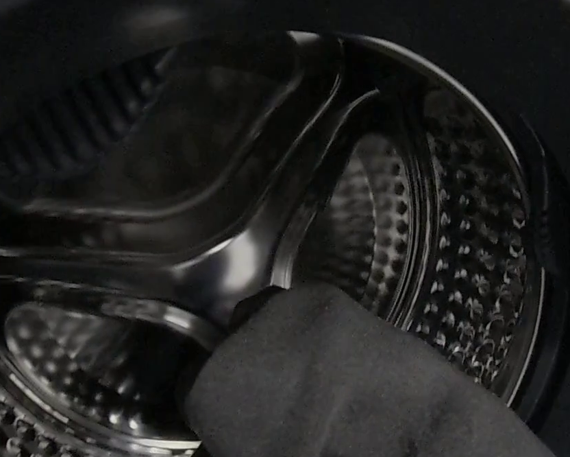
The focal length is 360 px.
measured depth of the surface at (151,403)	0.36 meters.
the surface at (214,285) depth (from camera)	0.31 meters.
the surface at (287,80) or the surface at (394,149) nearer camera	The surface at (287,80).
the surface at (179,361) camera distance	0.35 meters.
